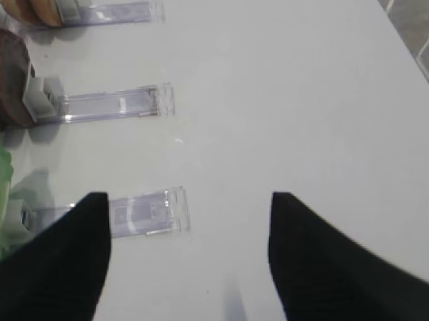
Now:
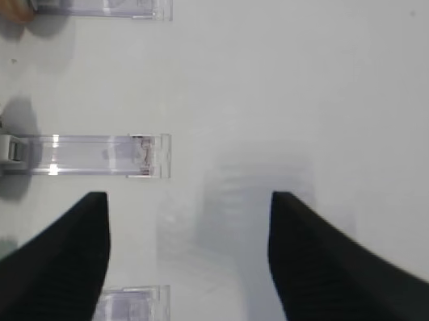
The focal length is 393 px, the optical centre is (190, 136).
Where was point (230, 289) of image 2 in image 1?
[240, 187]
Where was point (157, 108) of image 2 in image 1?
[158, 70]
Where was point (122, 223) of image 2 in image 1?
[137, 148]
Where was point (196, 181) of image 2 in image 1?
[197, 113]
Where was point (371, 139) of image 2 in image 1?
[339, 71]
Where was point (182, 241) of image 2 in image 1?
[191, 156]
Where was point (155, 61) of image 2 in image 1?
[154, 43]
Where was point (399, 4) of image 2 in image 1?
out of view
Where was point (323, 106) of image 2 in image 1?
[293, 55]
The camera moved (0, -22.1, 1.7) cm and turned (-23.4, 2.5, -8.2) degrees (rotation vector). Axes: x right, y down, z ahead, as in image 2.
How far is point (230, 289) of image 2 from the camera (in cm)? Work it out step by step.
Same point in image 1: (240, 187)
Lens distortion: small
Without the rotation = (240, 187) rotated by (23.4, -2.5, 8.2) degrees = (227, 30)
Parallax in y = 30 − 289 = -259 px
Pixels from centre = 30 − 136 = -106 px
Depth = (focal length × move down − pixels from centre × move ahead) ÷ parallax = (393 × (-22.1) − (-106) × 1.7) ÷ (-259) = (-8685.3 − (-180.2)) ÷ (-259) = -8505.1 ÷ (-259) = 32.8 cm
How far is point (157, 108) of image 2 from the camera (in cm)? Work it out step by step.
Same point in image 1: (158, 70)
Lens distortion: small
Without the rotation = (158, 70) rotated by (23.4, -2.5, 8.2) degrees = (158, -125)
Parallax in y = -125 − 108 = -233 px
Pixels from centre = -125 − 136 = -261 px
Depth = (focal length × move down − pixels from centre × move ahead) ÷ parallax = (393 × (-22.1) − (-261) × 1.7) ÷ (-233) = (-8685.3 − (-443.7)) ÷ (-233) = -8241.6 ÷ (-233) = 35.4 cm
